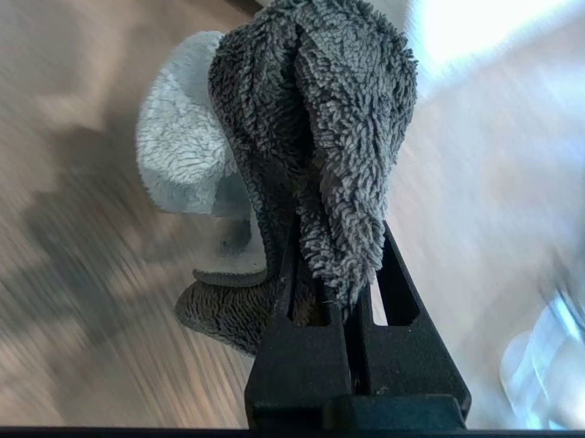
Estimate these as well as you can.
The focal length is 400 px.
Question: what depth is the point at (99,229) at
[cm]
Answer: 26.0cm

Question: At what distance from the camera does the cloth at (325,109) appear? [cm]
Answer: 9.5cm

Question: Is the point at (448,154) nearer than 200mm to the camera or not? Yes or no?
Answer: No

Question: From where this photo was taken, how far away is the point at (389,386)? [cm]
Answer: 7.1cm

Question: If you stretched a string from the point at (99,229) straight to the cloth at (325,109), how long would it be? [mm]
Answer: 216mm

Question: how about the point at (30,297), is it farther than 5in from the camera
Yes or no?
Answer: Yes

